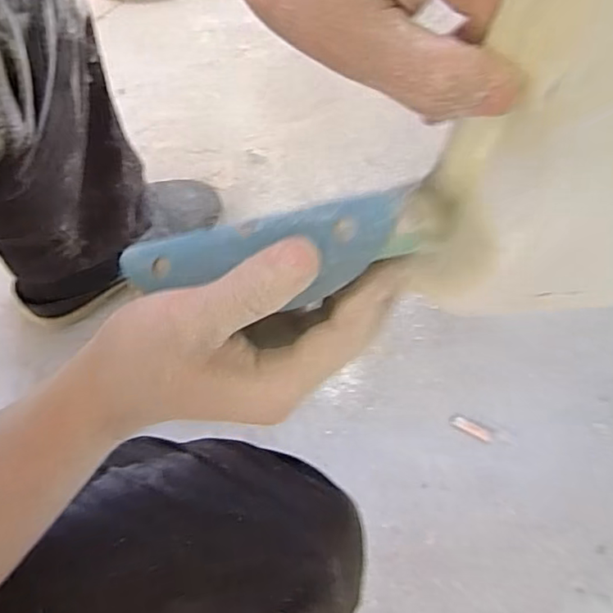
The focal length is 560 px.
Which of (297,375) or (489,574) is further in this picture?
(489,574)

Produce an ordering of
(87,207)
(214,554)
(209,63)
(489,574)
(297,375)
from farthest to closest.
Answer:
1. (209,63)
2. (489,574)
3. (87,207)
4. (214,554)
5. (297,375)

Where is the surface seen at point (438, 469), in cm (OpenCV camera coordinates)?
(15.3, 18.9, 64.6)

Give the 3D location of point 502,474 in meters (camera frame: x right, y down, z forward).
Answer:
(0.224, 0.191, 0.635)

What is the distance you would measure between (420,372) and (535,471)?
169 mm

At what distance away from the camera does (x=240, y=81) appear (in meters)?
0.77

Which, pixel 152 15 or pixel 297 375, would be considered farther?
pixel 152 15

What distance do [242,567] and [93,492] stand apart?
0.345 ft

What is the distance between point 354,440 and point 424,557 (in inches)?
5.82

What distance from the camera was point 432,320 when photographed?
0.69 metres

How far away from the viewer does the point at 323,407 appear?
2.193ft

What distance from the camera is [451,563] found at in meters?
0.62

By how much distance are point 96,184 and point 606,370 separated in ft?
1.94

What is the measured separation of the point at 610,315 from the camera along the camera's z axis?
65.2 centimetres

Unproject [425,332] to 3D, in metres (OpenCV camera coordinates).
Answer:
(0.146, 0.032, 0.682)

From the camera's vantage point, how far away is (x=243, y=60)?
0.78m

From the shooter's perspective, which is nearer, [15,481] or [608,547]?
[15,481]

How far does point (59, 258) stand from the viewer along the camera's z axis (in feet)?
1.75

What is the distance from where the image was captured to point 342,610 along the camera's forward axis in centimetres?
36.1

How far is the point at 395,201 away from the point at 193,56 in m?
0.68

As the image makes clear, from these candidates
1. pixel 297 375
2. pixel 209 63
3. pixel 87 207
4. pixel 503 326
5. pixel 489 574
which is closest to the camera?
pixel 297 375

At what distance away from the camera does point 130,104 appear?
0.76 metres

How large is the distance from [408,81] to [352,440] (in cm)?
54.5
